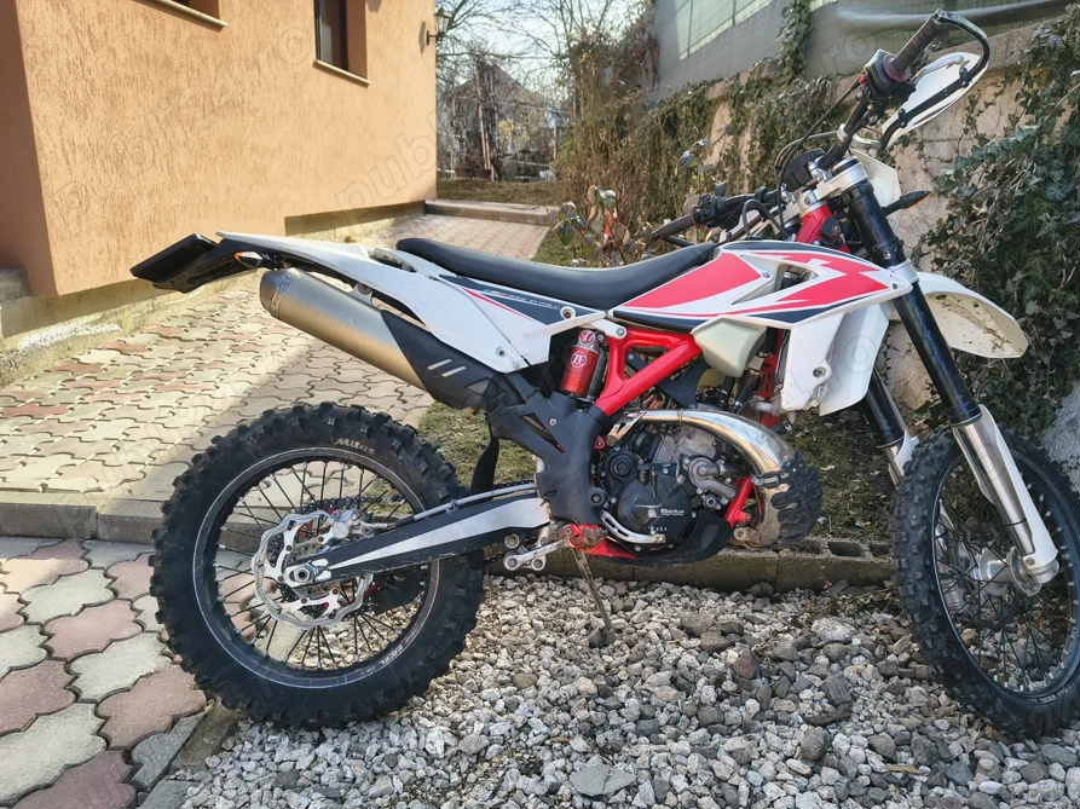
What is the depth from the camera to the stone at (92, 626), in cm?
193.1
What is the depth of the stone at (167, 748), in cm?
159.5
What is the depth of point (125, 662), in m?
1.78
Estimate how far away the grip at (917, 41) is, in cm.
156.9
